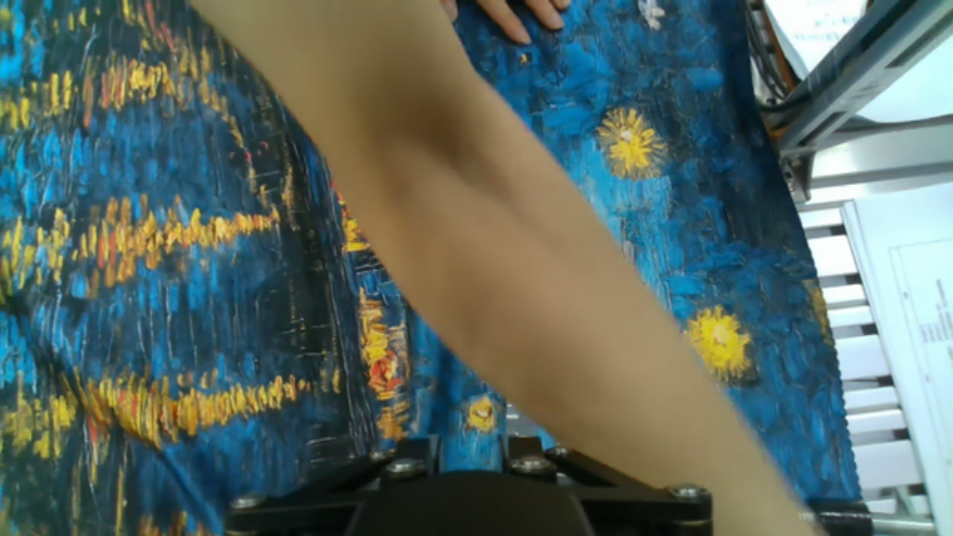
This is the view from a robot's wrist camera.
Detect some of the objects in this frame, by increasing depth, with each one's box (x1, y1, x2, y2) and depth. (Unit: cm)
- grey metal frame: [765, 0, 953, 201]; 35.8 cm
- white slatted rack: [798, 127, 953, 515]; 49.7 cm
- white paper sheet: [844, 183, 953, 536]; 52.7 cm

